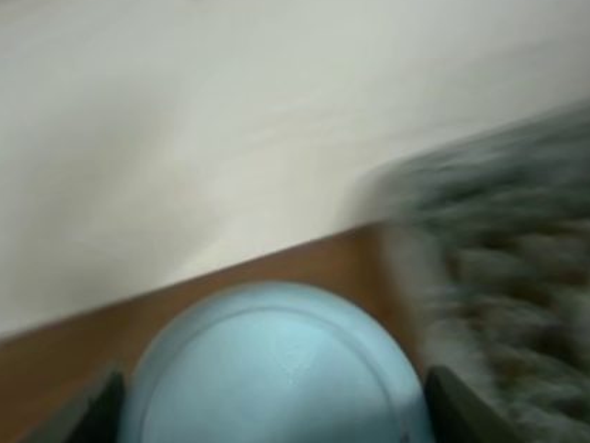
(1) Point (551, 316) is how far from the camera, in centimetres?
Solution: Seen from the camera, point (551, 316) lies at a depth of 43.4 centimetres.
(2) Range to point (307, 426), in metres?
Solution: In camera coordinates, point (307, 426) has a depth of 0.074 metres.
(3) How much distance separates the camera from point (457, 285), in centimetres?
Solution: The range from the camera to point (457, 285) is 46.6 centimetres.
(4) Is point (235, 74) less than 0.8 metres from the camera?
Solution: Yep.
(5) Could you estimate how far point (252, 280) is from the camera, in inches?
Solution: From the lens, point (252, 280) is about 21.0 inches away.
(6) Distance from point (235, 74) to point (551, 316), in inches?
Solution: The actual distance between point (551, 316) and point (235, 74) is close to 13.9 inches.
